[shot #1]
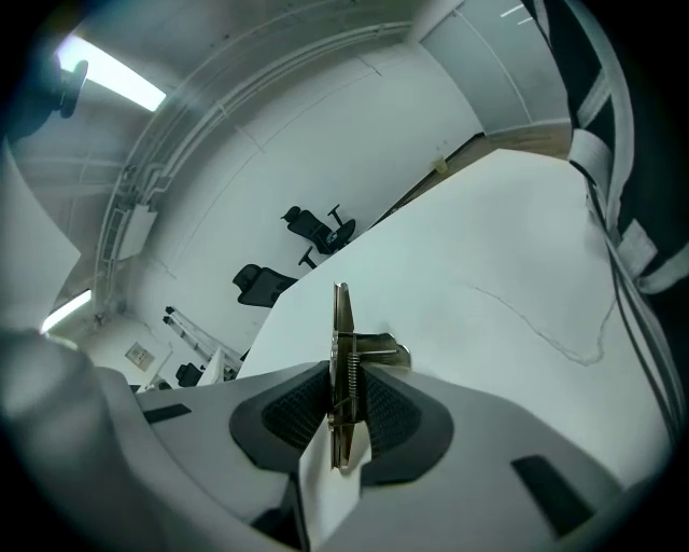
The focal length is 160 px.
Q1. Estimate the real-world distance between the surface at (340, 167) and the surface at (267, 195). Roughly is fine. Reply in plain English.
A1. The surface at (340, 167) and the surface at (267, 195) sit about 1.1 metres from each other.

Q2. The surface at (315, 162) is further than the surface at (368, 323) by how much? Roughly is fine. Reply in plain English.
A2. How much farther the surface at (315, 162) is than the surface at (368, 323) from the camera: 1.8 metres.

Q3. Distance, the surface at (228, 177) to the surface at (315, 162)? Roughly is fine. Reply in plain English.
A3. The surface at (228, 177) and the surface at (315, 162) sit about 1.3 metres from each other.

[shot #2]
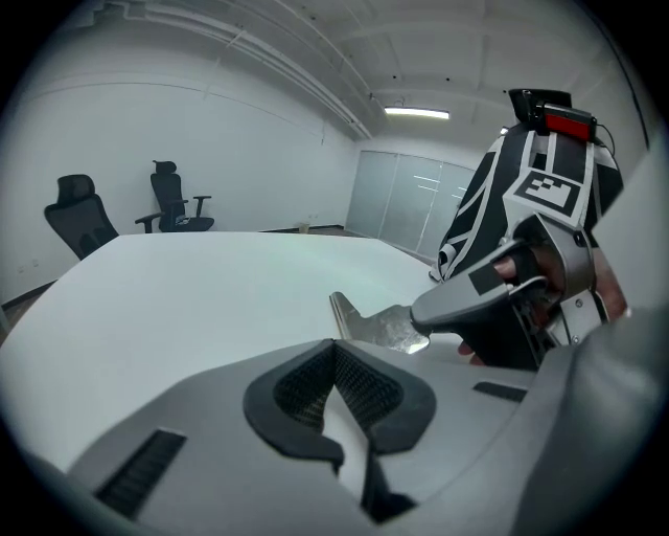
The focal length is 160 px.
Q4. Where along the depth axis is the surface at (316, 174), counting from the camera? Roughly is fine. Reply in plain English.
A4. The surface at (316, 174) sits 3.2 metres from the camera.

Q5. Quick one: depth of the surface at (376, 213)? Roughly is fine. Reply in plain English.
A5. As far as I can tell, the surface at (376, 213) is 4.2 metres from the camera.

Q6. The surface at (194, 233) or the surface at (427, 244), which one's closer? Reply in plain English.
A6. Between the surface at (427, 244) and the surface at (194, 233), the one that comes first in depth is the surface at (194, 233).

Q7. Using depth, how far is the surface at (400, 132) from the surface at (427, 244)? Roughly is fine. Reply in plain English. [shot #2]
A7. In the real scene, the surface at (400, 132) and the surface at (427, 244) are separated by 3.0 metres, point to point.

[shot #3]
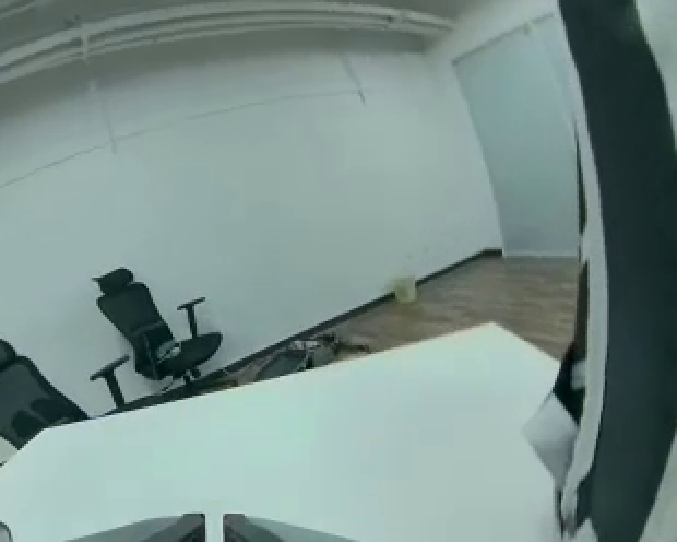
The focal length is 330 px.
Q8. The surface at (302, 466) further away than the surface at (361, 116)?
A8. No

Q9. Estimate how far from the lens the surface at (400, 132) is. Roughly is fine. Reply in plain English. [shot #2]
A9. The surface at (400, 132) sits 3.2 metres from the camera.

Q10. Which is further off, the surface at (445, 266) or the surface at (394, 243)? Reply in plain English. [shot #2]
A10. Of the surface at (445, 266) and the surface at (394, 243), the one sitting further away is the surface at (394, 243).

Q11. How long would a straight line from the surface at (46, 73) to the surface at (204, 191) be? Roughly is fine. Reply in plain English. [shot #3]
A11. The surface at (46, 73) and the surface at (204, 191) sit about 1.6 metres from each other.

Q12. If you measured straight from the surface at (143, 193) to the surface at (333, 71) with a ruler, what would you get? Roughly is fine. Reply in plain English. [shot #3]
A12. From the surface at (143, 193) to the surface at (333, 71) it is 2.3 metres.

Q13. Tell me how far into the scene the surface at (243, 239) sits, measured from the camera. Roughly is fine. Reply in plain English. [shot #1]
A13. From the lens, the surface at (243, 239) is about 2.2 metres away.

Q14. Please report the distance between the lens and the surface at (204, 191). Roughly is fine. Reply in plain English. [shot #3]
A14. The distance between the lens and the surface at (204, 191) is 2.5 metres.

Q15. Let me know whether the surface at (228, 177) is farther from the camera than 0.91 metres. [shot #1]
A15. Yes

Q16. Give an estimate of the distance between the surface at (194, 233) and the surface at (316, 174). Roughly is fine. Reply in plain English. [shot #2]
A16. The surface at (194, 233) and the surface at (316, 174) are 3.5 metres apart.

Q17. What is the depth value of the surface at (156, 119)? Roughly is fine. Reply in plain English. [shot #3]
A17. The distance between the lens and the surface at (156, 119) is 2.3 metres.

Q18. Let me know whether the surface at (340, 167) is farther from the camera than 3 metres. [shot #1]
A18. No

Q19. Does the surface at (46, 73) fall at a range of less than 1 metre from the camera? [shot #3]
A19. No

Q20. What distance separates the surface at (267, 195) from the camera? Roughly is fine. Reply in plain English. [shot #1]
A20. Along the camera's viewing axis, the surface at (267, 195) is 2.0 metres out.

